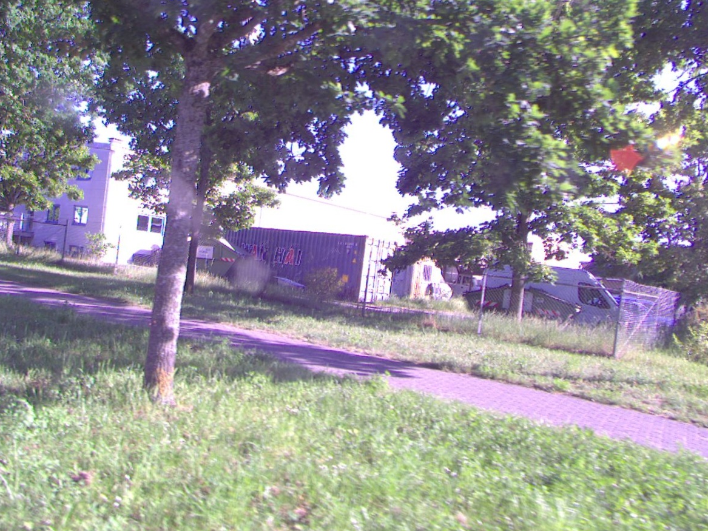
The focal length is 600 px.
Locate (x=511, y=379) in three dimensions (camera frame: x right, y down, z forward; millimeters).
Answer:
(2205, 1545, 8511)

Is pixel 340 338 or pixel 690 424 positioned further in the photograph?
pixel 340 338

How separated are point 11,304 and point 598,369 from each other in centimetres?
1017

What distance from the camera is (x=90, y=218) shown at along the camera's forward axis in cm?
3567

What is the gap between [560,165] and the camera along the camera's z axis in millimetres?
4082

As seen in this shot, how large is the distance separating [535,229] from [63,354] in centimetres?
1289

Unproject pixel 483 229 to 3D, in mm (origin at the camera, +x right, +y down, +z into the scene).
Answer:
(3568, -969, 16870)

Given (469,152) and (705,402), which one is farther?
(705,402)

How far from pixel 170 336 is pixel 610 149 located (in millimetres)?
3800

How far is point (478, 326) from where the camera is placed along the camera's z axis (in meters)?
15.4

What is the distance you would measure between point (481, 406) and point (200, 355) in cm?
330

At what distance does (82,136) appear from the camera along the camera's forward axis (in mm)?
21747

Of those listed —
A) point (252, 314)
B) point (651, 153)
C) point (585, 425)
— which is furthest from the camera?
point (252, 314)

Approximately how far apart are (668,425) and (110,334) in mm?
7143

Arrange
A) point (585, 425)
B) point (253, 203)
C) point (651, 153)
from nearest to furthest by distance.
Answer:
1. point (651, 153)
2. point (585, 425)
3. point (253, 203)

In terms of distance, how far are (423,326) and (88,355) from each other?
32.6ft

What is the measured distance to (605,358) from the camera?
1322 cm

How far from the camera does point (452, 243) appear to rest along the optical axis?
49.5ft

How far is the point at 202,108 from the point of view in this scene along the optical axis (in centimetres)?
509

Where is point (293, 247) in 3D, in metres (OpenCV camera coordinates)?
(-2.99, -0.83, 29.50)

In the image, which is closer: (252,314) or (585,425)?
(585,425)

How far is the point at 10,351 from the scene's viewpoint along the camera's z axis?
665cm

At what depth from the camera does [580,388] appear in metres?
8.47
